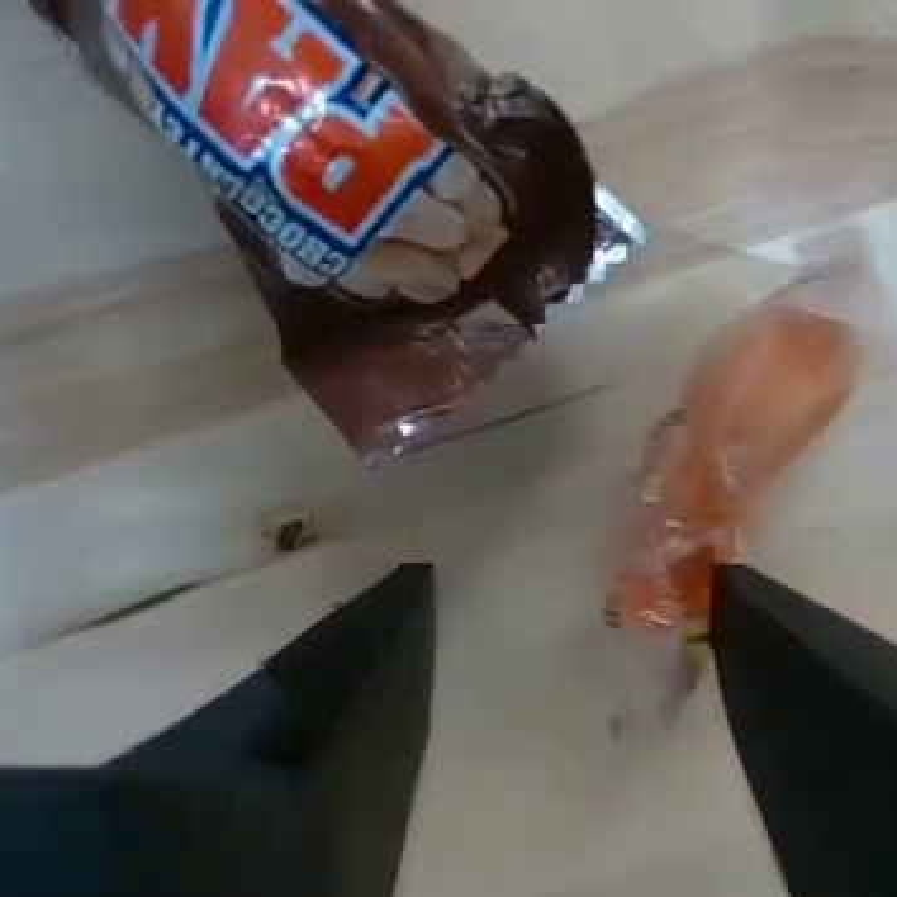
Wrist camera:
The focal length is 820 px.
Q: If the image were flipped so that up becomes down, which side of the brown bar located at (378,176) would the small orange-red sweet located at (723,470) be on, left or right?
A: right
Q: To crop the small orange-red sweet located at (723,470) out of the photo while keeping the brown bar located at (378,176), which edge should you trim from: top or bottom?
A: bottom
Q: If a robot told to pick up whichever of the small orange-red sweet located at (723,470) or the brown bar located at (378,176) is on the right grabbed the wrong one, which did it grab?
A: the brown bar
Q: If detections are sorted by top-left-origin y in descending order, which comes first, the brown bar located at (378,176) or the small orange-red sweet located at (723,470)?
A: the small orange-red sweet
